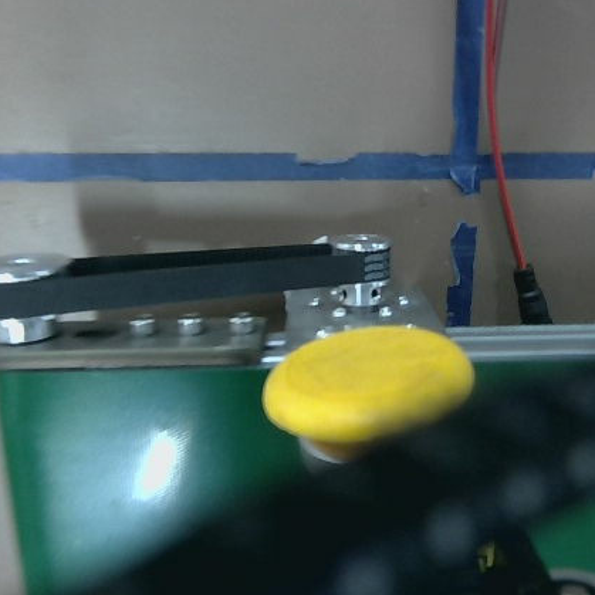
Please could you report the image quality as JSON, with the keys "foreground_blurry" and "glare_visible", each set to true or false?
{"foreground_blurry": true, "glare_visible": true}
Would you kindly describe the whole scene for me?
A shiny green surface, which looks like a conveyor, runs along the lower part of the view, with a yellow rounded object and a blurry dark shape in front of it. Behind it, a black belt loops around two silver pulleys beside bolted metal plates. The brownish background is marked with blue tape, and a red cable with a black connector hangs at the right.
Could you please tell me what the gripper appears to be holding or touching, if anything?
A yellow, round-topped object
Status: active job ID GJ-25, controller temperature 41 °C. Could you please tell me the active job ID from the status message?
The active job ID is GJ-25.
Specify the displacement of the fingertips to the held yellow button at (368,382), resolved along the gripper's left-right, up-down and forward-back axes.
0.6cm left / 3.9cm up / 0.2cm forward
